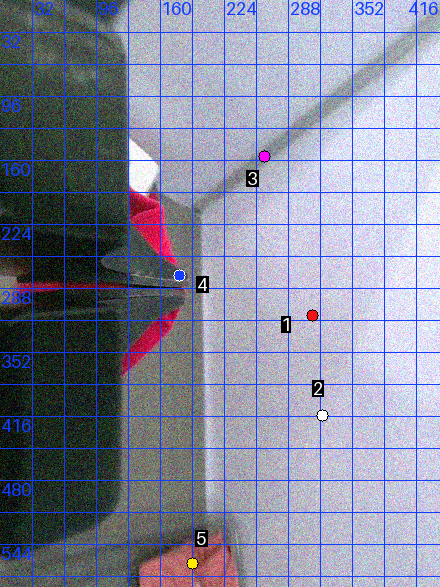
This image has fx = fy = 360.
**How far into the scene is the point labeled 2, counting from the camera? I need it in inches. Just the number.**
26.0

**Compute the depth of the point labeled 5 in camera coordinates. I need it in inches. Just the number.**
24.6

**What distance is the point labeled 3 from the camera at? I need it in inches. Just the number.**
40.5

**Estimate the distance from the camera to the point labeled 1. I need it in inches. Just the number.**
29.4

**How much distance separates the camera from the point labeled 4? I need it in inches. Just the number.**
5.2

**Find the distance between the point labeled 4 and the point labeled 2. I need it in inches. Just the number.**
24.0

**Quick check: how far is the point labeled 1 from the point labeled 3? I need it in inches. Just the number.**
20.8

